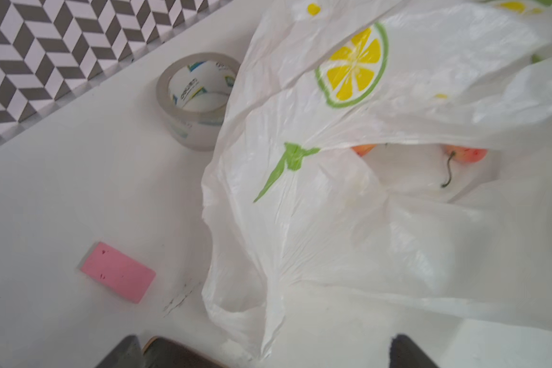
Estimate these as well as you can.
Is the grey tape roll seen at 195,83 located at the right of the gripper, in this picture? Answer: No
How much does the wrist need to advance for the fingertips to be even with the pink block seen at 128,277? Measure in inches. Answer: 6.0 in
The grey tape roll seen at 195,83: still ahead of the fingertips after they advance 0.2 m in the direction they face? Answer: Yes
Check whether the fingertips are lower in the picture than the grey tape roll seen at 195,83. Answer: Yes
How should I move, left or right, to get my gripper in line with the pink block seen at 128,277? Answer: Left
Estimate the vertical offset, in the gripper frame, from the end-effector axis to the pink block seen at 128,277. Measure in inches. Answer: Down 5.0 in
